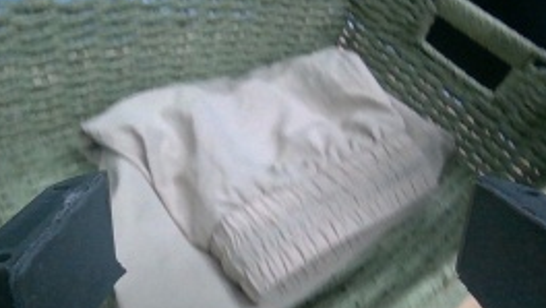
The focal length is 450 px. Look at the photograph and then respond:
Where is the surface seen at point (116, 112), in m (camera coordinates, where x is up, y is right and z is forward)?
(0.027, -0.103, 0.291)

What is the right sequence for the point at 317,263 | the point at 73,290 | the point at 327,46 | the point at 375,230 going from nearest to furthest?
1. the point at 73,290
2. the point at 317,263
3. the point at 375,230
4. the point at 327,46

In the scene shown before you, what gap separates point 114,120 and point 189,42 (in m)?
0.10

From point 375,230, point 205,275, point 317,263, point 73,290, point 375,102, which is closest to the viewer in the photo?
point 73,290

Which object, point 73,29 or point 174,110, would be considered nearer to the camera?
point 73,29

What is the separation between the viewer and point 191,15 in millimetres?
337

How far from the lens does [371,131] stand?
34.3 cm

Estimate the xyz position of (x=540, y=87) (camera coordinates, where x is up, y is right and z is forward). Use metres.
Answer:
(0.047, 0.193, 0.340)

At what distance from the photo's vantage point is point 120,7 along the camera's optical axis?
29.7 centimetres

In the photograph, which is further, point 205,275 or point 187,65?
point 187,65

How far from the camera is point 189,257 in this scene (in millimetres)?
246

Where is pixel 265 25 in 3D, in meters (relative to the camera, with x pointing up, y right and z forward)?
(0.110, -0.007, 0.397)

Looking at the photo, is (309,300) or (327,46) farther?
(327,46)

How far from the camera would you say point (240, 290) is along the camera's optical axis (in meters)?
0.24

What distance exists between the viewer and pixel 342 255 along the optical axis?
0.28m

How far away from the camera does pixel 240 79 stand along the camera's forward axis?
1.291ft

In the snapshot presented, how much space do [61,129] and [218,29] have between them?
14.4 cm

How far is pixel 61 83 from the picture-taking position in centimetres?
30.0

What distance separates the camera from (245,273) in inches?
9.48

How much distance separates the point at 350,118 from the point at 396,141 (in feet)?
0.13

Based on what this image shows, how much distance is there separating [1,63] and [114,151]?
3.43 inches

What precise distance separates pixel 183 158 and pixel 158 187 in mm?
27

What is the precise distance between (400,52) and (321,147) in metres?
0.15
